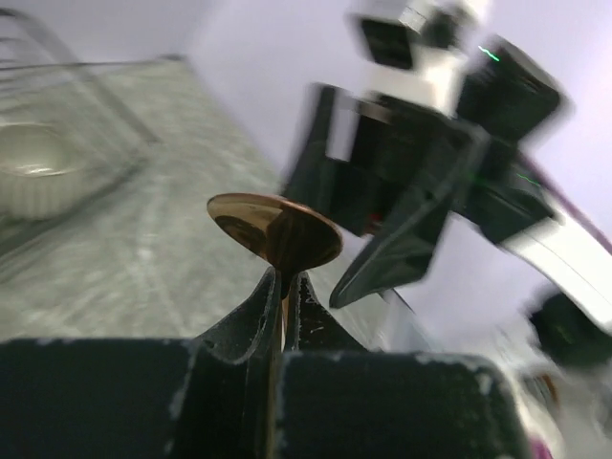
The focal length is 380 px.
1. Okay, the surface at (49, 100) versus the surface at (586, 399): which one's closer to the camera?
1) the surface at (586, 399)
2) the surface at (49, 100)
2
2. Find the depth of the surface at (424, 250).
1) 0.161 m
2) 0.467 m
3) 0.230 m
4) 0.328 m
3
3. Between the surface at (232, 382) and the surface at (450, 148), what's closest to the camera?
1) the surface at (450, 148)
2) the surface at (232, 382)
2
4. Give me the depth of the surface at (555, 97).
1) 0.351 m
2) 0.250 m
2
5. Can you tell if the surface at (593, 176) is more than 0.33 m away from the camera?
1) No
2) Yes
2
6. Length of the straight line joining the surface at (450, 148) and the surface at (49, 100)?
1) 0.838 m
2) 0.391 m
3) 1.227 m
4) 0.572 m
4
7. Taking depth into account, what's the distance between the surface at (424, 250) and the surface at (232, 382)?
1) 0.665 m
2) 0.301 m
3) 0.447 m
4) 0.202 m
4
